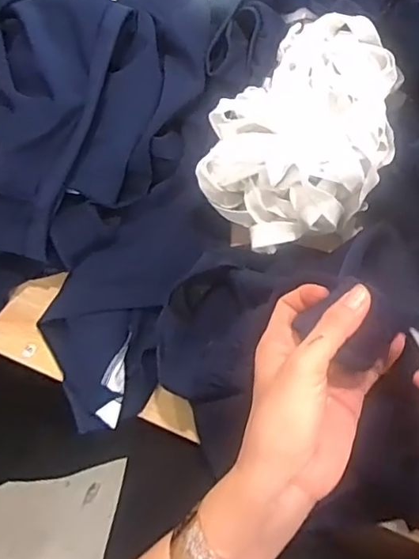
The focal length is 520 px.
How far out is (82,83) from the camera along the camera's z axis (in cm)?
48.0

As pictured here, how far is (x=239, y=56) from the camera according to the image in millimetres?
490

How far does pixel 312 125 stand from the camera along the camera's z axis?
0.437 meters

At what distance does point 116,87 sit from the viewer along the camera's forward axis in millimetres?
488

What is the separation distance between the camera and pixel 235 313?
49.1 centimetres

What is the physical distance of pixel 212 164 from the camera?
48.0 centimetres

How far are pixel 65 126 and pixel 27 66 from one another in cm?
7.3

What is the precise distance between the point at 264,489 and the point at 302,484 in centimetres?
2.2

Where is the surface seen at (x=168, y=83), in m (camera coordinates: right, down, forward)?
(-0.041, -0.193, 0.494)

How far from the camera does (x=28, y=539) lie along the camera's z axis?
1.328 m

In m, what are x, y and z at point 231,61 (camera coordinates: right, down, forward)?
(0.019, -0.218, 0.489)

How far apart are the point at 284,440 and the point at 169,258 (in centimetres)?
30.6

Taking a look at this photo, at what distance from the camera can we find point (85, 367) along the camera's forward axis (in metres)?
0.549

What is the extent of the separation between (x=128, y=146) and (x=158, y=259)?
12.9 cm

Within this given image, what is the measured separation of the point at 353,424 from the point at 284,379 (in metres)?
0.064

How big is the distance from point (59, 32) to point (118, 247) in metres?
0.219

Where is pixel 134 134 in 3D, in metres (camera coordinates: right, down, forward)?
(-0.071, -0.141, 0.498)

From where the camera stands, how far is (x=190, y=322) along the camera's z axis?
0.483 metres
